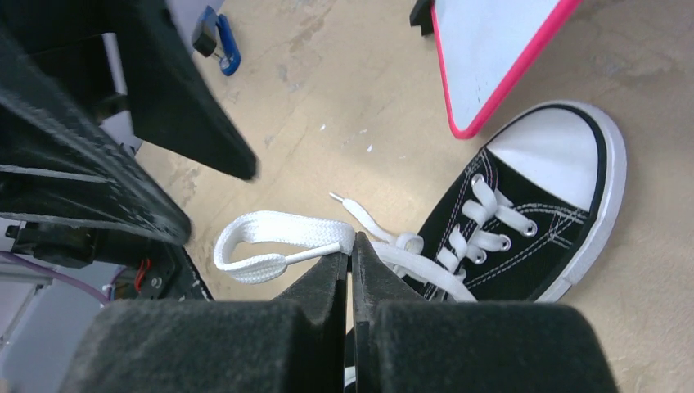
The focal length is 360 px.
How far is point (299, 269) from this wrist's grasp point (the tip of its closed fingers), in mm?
199

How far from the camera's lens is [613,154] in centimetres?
18.4

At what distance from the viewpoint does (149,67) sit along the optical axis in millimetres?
161

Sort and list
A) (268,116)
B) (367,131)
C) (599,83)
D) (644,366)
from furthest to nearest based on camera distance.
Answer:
(268,116) > (367,131) > (599,83) > (644,366)

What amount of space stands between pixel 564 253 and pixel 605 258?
0.03m

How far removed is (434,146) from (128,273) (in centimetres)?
47.3

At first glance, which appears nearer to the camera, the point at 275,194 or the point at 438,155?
the point at 438,155

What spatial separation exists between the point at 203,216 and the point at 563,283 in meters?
0.41

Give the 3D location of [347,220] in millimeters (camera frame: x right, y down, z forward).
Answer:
(-6, 16, 318)

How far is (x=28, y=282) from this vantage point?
722 millimetres

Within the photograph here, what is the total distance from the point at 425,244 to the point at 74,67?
205 mm

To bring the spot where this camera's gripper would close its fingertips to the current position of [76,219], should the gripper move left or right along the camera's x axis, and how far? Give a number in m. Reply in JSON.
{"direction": "left", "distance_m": 0.110}

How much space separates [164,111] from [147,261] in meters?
0.38

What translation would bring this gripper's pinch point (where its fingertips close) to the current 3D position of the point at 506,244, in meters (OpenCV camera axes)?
(0.090, 0.009, 0.056)

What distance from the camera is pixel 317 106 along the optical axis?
0.39m

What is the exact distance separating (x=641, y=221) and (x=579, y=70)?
109 mm

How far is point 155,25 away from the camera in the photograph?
153 millimetres

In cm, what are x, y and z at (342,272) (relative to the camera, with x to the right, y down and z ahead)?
(-0.3, 2.0, 10.0)

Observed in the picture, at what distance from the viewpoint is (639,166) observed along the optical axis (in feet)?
0.67

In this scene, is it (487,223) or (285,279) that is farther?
(285,279)

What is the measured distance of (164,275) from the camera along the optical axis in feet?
1.49

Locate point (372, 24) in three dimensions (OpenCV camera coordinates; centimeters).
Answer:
(2.0, -18.9, 37.5)

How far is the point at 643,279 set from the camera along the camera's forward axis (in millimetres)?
189

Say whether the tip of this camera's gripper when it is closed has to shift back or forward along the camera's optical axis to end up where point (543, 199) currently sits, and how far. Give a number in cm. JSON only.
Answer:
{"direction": "forward", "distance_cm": 4.6}

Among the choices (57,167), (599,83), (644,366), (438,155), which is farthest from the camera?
(438,155)

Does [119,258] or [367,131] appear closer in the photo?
[367,131]

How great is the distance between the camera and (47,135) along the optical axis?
12.6cm
